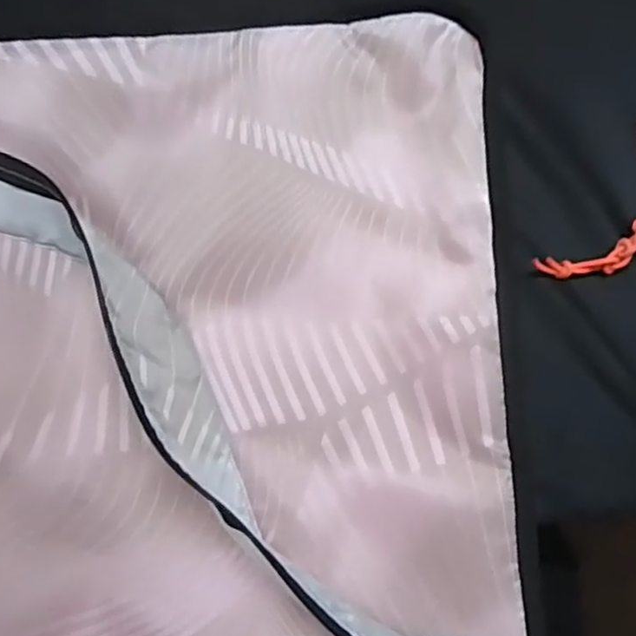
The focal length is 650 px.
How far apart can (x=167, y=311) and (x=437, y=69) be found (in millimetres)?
218

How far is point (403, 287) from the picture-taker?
400 millimetres

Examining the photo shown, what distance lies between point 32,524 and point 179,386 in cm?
11.2

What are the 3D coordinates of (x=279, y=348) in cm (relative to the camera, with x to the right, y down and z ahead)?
(-2.3, 2.0, 40.8)

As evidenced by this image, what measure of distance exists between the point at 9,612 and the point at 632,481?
14.74 inches

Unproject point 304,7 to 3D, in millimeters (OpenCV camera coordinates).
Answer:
(-10, -283, 641)

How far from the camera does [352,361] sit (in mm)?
403

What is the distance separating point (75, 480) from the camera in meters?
0.380

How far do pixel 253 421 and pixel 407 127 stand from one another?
0.663 ft

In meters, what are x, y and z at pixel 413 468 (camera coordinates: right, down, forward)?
(0.057, 0.090, 0.380)

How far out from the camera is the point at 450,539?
364 mm

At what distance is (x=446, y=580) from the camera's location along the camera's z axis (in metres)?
0.363

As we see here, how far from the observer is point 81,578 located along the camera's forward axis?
364 millimetres

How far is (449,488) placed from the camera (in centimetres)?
37.0

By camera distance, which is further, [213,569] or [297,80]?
[297,80]

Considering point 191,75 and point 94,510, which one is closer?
point 94,510

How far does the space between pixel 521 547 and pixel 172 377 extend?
8.96 inches

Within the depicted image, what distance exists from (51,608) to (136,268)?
203 millimetres

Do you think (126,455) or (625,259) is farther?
(625,259)

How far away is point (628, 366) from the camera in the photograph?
0.424 metres

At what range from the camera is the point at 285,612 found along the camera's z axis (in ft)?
1.186
